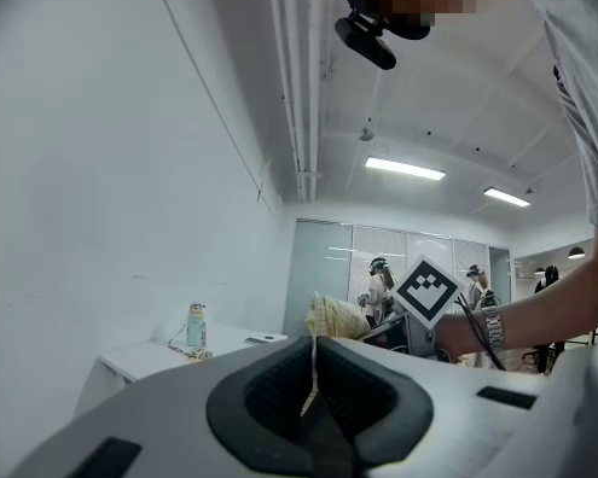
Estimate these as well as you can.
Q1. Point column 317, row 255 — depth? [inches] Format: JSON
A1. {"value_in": 128.8}

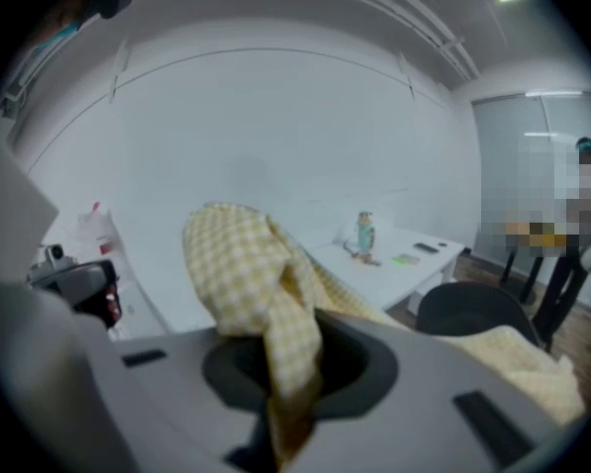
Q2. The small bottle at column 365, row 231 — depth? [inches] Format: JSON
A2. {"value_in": 32.5}

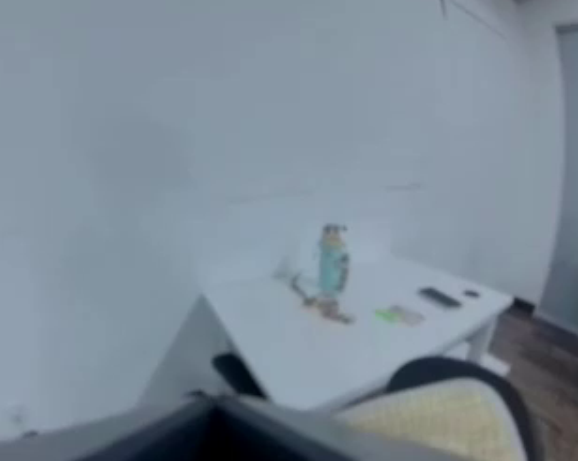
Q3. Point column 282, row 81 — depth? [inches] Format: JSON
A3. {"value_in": 38.5}

